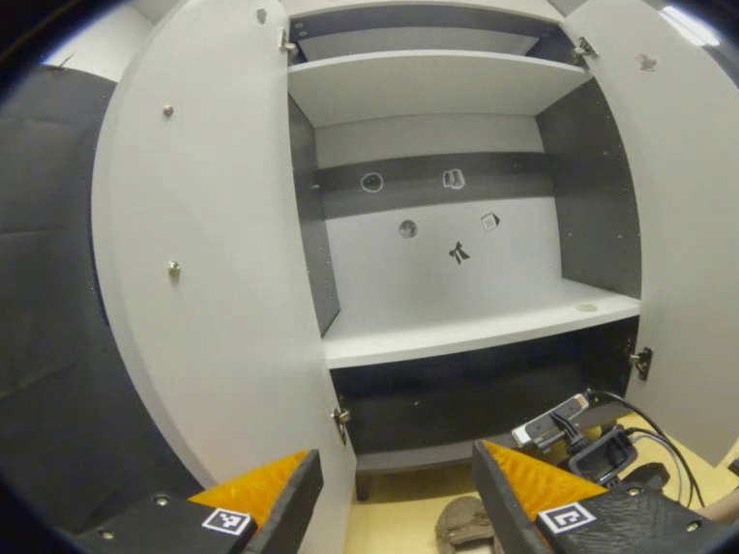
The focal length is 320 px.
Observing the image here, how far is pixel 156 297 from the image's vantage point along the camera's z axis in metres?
0.118

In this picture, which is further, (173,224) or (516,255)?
(516,255)

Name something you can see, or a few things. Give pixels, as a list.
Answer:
- cabinet [446,321]

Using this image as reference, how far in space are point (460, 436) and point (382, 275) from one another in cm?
37.8

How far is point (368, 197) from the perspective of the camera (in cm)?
60.2

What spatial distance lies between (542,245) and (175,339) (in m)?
0.723

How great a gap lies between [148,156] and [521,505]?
23.2 cm

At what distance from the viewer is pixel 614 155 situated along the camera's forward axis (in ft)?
1.204

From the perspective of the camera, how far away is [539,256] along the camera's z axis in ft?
2.107

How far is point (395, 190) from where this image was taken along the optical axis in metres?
0.604

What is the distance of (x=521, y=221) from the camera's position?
0.630 m

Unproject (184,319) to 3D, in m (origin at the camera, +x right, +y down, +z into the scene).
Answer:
(-0.096, 0.023, 0.137)

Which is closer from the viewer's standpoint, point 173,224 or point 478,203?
point 173,224

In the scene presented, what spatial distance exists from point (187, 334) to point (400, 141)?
600mm

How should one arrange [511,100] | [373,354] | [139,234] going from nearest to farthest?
[139,234]
[373,354]
[511,100]

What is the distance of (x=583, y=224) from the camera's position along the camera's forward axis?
511mm

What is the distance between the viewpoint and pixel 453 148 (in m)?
0.601

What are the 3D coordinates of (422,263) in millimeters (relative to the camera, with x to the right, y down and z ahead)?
(107, -32, 625)
